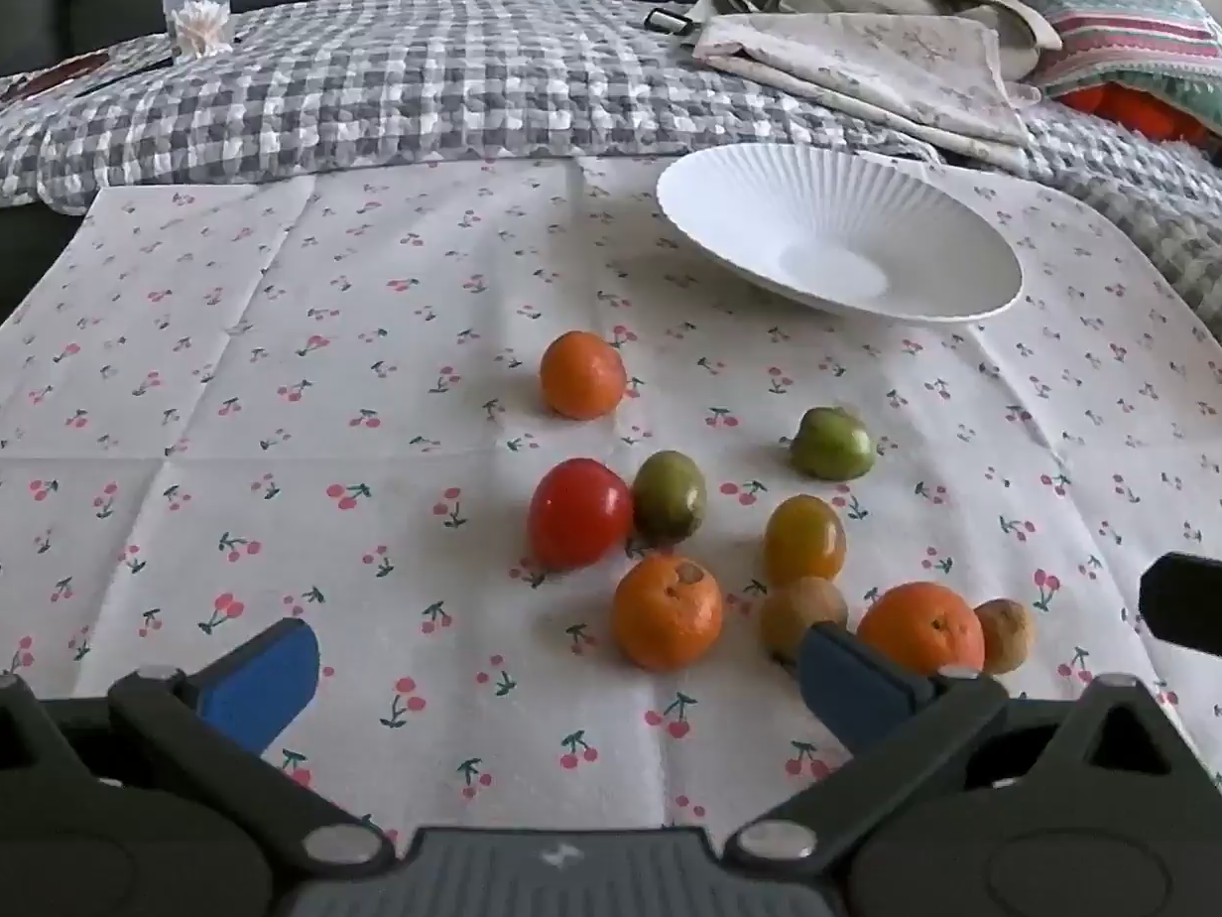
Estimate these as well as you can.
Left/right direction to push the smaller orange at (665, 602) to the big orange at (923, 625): right.
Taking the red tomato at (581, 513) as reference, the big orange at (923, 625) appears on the right side in the photo.
